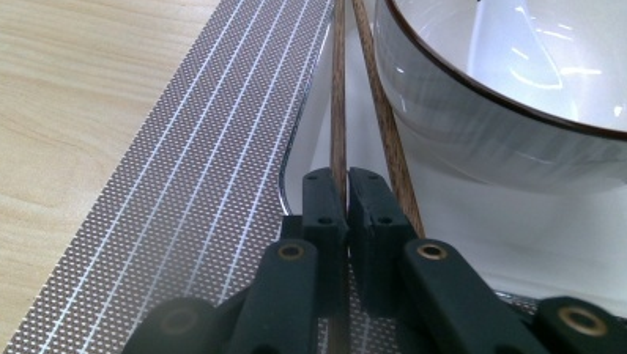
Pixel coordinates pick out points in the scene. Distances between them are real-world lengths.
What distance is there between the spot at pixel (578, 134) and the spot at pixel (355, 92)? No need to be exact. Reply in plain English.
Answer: The distance separating the spot at pixel (578, 134) and the spot at pixel (355, 92) is roughly 10 centimeters.
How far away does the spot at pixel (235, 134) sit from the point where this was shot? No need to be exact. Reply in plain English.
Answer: The depth of the spot at pixel (235, 134) is 15 centimeters.
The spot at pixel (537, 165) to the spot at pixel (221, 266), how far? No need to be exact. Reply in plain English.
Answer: A string stretched from the spot at pixel (537, 165) to the spot at pixel (221, 266) would measure 10 centimeters.
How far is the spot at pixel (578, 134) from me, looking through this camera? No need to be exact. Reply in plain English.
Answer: In this image, the depth of the spot at pixel (578, 134) is roughly 8 centimeters.
